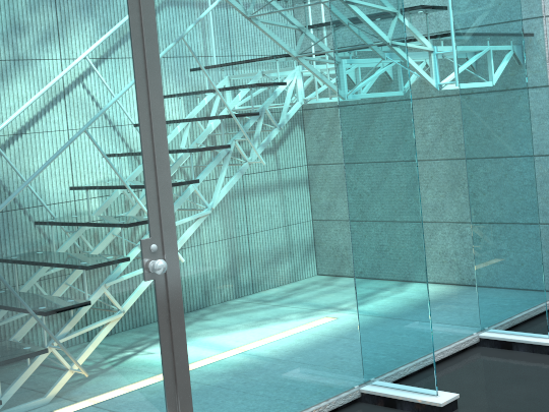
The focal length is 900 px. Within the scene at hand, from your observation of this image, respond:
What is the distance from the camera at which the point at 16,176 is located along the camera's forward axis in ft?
9.09

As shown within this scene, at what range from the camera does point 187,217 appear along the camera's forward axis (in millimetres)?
3237

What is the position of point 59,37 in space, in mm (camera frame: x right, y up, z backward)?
(-684, 537, -2865)

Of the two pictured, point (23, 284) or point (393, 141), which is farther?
point (393, 141)

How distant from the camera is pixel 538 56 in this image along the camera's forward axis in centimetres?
505

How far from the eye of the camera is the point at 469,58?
4.41 meters

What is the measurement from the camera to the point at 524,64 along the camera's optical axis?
4202 millimetres

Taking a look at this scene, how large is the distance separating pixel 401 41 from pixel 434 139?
89 centimetres

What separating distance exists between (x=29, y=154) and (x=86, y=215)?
0.28 m

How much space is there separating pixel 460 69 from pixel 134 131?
202cm

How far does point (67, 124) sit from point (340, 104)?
1.33 m

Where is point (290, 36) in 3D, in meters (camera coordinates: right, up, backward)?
(0.06, 0.69, -3.61)

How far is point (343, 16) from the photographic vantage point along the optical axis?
373cm

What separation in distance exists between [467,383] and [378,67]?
4.75 feet

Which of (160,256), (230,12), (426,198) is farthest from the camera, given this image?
(426,198)

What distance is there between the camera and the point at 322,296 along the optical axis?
3.75 m

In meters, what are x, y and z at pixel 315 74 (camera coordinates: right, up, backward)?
(0.17, 0.55, -3.71)

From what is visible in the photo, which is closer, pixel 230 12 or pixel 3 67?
pixel 3 67

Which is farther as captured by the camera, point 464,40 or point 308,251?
point 464,40

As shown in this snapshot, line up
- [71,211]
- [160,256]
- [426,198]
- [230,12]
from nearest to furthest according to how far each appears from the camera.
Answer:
[71,211] < [160,256] < [230,12] < [426,198]

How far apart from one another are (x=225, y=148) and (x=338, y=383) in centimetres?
115

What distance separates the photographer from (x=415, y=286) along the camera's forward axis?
12.0 feet

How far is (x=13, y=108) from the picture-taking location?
2.76 metres
